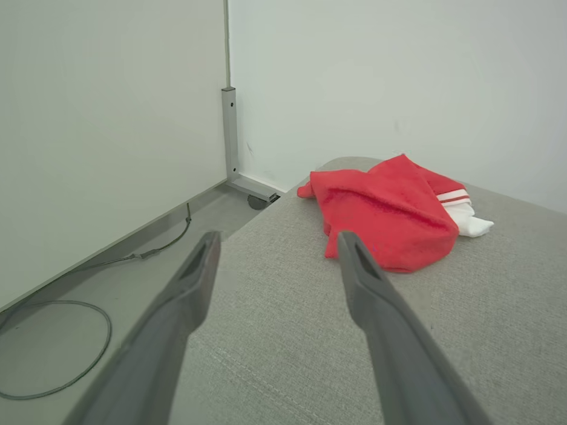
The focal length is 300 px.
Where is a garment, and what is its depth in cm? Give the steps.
Pixel: (385, 211)
Edges: (385, 160), (407, 272)
Size in pixels = √((407 − 385)² + (272 − 160)²) = 114 px
True size ≈ 12.6 cm
Distance from the camera = focal length × true size ÷ size in pixels = 300 × 12.6 ÷ 114 = 33.2 cm
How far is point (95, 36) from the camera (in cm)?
52.4
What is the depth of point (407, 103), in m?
0.639
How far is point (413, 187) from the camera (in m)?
0.328
